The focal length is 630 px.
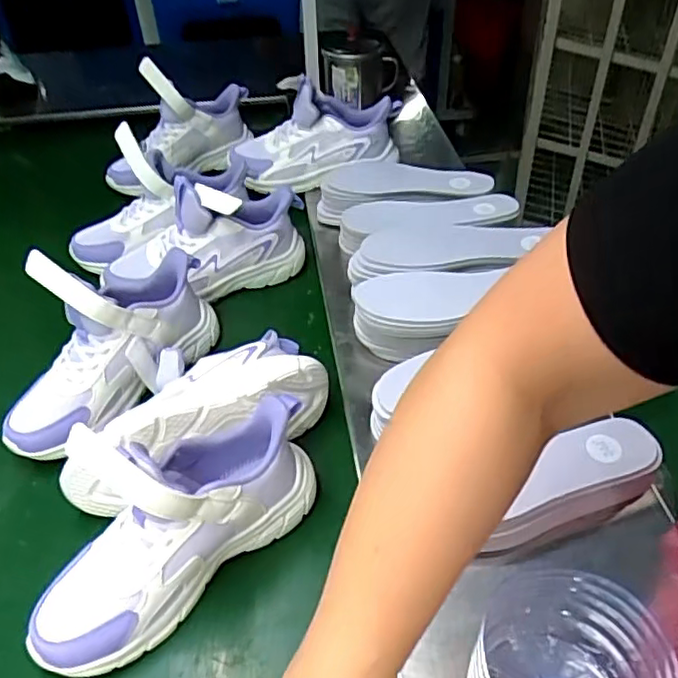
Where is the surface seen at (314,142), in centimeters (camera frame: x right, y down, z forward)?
(-3.3, -26.1, 83.5)

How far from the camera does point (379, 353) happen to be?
24.56 inches

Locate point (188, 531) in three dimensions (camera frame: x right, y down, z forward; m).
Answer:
(-0.106, 0.136, 0.443)

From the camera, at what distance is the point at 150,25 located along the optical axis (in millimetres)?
1860

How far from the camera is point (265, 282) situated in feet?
2.460

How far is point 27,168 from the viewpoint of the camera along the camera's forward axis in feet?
4.152

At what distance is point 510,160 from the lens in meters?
2.414

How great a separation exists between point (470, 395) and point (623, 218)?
91mm

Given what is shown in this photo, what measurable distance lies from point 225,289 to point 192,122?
316 mm

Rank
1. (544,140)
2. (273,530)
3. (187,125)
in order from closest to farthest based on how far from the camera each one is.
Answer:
1. (273,530)
2. (187,125)
3. (544,140)

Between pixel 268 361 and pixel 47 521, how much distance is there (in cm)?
22.9

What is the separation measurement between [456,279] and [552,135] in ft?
3.756

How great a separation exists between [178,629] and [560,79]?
1.514 meters

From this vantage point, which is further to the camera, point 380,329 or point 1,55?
point 1,55

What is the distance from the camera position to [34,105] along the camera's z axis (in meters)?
1.094

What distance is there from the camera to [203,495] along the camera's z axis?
17.23 inches

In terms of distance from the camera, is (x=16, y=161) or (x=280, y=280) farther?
(x=16, y=161)

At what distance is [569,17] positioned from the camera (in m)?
1.797

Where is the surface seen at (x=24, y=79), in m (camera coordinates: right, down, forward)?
(-0.556, -0.458, 1.110)

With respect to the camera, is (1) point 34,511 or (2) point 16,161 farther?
(2) point 16,161

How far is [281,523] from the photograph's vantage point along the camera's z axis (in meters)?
0.509

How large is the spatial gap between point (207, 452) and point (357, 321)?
0.203 m

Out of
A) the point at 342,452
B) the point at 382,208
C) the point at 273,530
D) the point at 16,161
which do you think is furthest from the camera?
the point at 16,161
